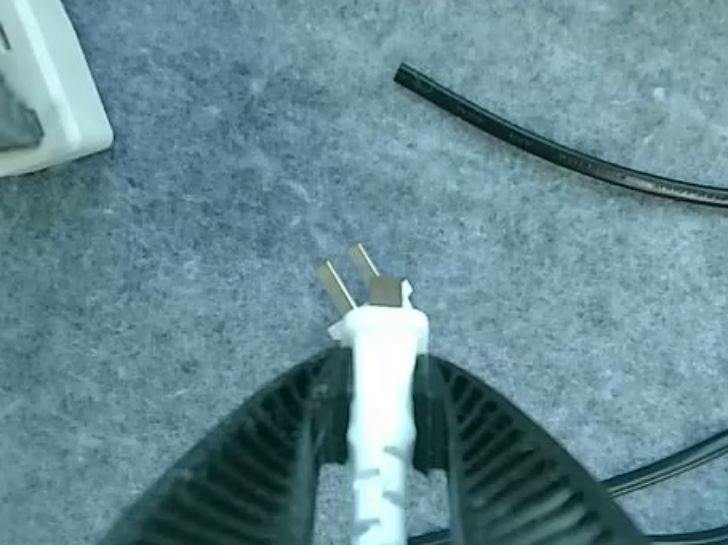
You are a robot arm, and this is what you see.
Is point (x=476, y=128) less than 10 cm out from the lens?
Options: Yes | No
No
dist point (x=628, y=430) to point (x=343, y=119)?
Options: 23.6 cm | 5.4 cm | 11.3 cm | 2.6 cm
11.3 cm
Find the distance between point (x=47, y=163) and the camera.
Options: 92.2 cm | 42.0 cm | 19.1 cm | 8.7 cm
19.1 cm
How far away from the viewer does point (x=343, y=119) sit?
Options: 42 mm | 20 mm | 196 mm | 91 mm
196 mm
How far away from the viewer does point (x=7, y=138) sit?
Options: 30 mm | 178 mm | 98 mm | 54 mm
178 mm
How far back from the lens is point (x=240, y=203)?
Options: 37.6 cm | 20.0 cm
20.0 cm
